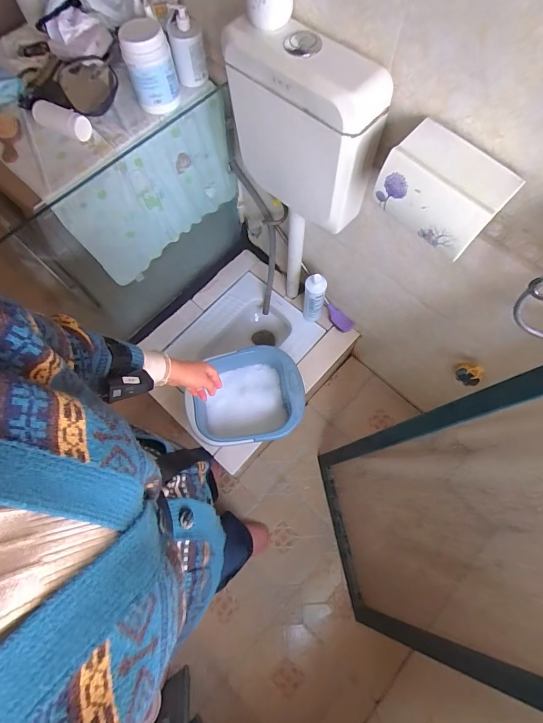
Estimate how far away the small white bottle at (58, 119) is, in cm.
87.9
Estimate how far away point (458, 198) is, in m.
0.61
